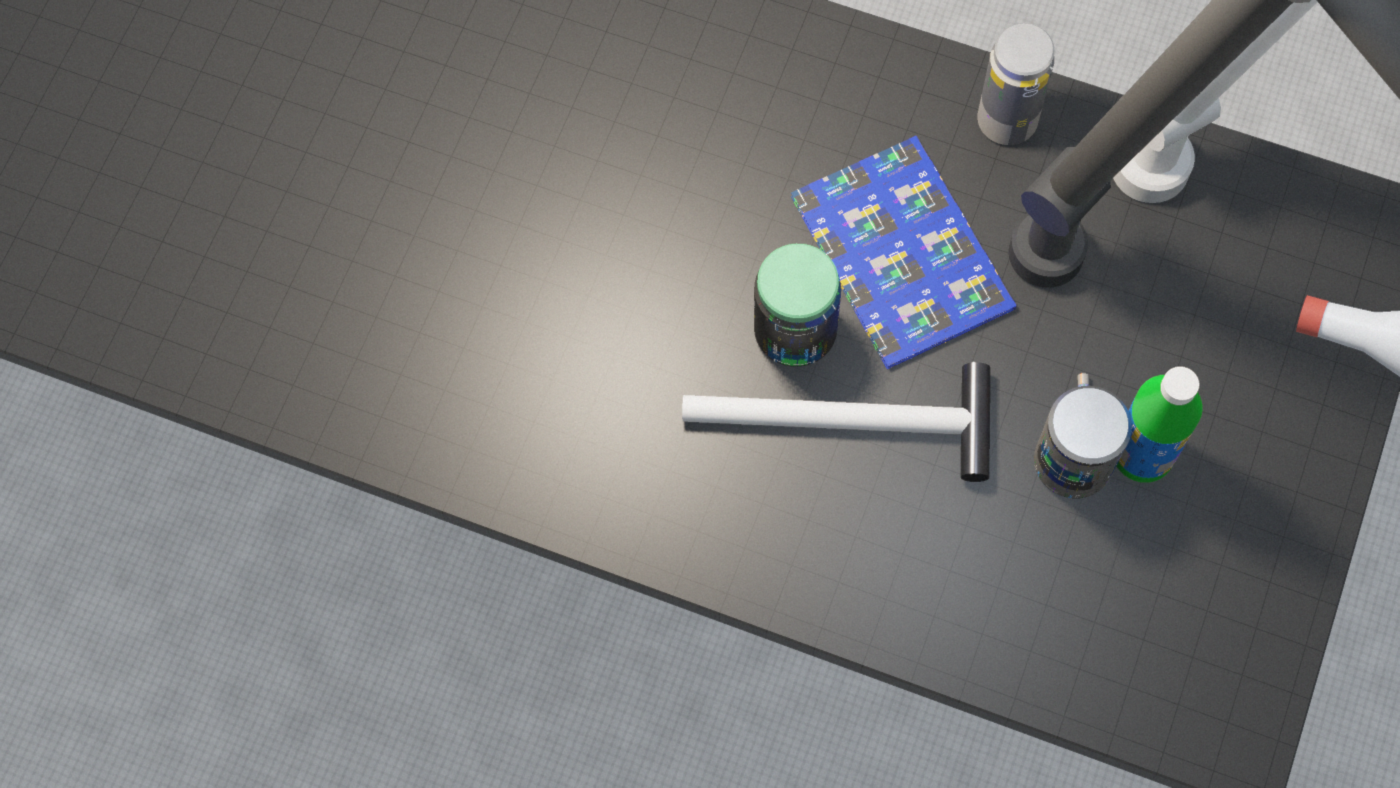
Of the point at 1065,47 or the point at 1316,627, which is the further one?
the point at 1065,47

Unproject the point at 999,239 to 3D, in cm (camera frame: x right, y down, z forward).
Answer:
(29.2, -15.1, 206.6)

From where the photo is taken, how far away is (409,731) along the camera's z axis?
2813 mm

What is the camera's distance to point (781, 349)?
1.984m

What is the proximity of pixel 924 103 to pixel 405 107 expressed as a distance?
52.2 centimetres

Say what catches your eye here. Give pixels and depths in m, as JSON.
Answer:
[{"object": "bottle", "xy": [1161, 424], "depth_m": 1.847}, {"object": "hammer", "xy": [870, 417], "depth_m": 1.979}]

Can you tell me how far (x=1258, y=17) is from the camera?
4.832 ft

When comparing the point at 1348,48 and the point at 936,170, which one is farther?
the point at 1348,48

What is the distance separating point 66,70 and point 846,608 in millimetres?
964

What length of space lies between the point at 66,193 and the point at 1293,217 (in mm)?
1211

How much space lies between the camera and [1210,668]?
6.281 ft

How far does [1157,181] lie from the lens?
2045mm

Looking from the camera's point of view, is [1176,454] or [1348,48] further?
[1348,48]

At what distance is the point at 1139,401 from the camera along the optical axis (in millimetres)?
1862

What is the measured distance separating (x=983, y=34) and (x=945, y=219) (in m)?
1.168

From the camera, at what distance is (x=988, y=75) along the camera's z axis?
2.013 metres

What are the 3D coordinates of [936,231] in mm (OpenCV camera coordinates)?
(230, -158, 2060)

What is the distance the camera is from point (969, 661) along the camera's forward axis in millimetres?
1921
